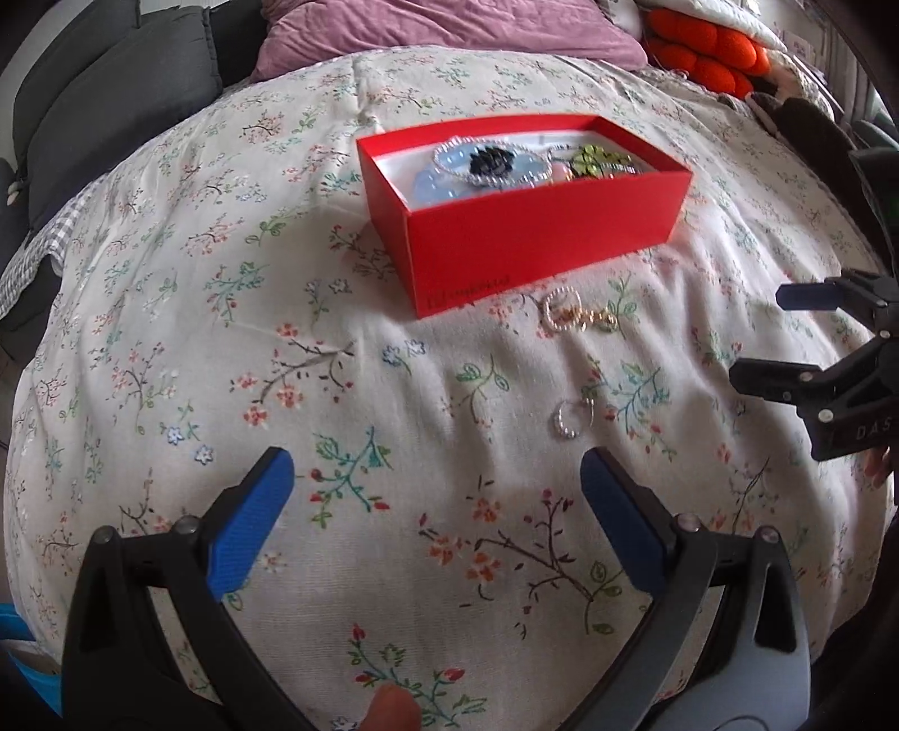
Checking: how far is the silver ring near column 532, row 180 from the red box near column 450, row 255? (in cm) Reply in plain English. Close to 6.2 centimeters.
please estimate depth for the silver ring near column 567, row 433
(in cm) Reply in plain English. About 12.5 centimeters from the camera.
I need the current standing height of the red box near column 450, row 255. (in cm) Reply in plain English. Its top is 5.7 centimeters up.
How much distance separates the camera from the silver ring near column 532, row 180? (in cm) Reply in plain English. Estimated at 14.7 centimeters.
